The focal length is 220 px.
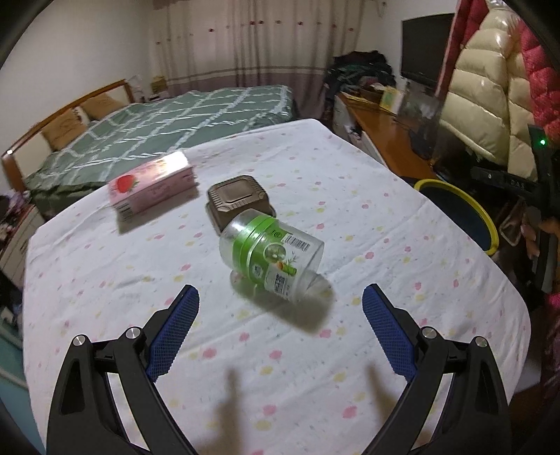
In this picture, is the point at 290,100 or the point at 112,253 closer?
the point at 112,253

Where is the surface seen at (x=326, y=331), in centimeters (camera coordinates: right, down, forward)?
(3.7, 7.6, 14.8)

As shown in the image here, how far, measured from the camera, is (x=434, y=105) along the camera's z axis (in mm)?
973

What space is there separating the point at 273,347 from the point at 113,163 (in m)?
1.098

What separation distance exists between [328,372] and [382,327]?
0.229ft

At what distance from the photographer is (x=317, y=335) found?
0.147 meters

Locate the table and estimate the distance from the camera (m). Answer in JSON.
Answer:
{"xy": [403, 280], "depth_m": 0.175}

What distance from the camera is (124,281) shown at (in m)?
0.174

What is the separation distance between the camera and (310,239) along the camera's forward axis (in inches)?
6.07

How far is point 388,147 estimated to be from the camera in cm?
80.4

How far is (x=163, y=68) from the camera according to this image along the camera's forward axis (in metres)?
2.106

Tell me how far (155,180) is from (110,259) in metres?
0.111

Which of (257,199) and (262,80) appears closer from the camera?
(257,199)

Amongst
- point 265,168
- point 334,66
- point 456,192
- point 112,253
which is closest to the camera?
point 112,253

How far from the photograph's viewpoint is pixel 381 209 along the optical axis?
0.245m

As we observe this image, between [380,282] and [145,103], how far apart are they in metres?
2.739

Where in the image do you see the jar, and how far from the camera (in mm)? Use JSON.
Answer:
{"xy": [271, 254], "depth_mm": 144}

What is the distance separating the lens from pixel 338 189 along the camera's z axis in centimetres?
27.2

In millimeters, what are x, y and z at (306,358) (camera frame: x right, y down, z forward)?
(21, 92, 134)
